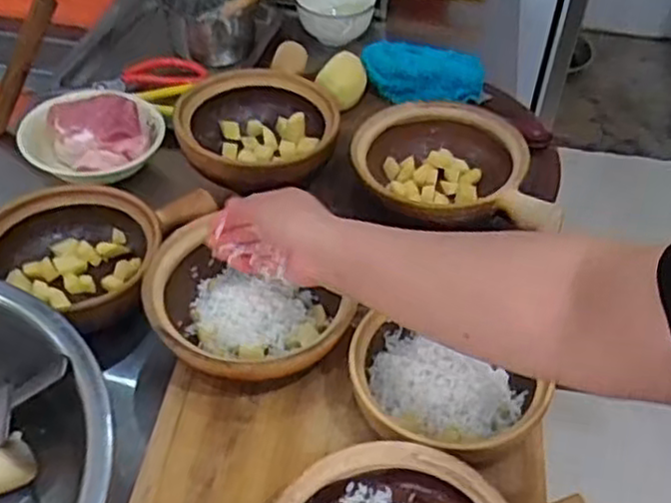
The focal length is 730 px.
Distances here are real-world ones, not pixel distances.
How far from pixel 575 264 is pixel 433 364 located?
200 mm

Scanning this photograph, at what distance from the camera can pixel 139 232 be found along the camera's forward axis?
2.467 feet

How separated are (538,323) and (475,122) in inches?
16.78

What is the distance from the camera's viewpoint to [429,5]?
3.869 feet

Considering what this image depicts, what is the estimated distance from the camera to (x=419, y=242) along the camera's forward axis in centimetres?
50.2

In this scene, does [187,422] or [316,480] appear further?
[187,422]

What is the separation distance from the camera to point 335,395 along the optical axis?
0.62 meters

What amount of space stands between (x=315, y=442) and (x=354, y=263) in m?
0.17

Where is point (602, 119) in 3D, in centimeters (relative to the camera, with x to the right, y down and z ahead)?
(93.3, -45.9, 250.9)

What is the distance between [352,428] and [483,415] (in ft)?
0.36

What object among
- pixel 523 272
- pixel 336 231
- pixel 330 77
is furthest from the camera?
pixel 330 77

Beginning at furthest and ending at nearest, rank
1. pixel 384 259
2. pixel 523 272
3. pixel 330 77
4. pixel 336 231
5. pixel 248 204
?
pixel 330 77 → pixel 248 204 → pixel 336 231 → pixel 384 259 → pixel 523 272

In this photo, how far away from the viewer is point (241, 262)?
25.44 inches

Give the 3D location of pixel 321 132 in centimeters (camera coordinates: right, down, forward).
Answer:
(-1.4, -12.9, 81.2)

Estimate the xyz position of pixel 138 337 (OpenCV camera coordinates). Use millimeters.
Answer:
(-176, 79, 668)

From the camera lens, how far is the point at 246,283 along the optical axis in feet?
2.14

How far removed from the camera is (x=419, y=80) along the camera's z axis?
89.9 centimetres

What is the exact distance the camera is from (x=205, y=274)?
2.278 feet

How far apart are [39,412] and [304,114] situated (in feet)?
1.34

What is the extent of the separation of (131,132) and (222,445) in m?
0.39

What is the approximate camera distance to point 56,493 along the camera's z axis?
56.9 centimetres

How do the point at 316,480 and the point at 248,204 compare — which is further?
the point at 248,204

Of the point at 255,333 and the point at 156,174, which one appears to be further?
the point at 156,174
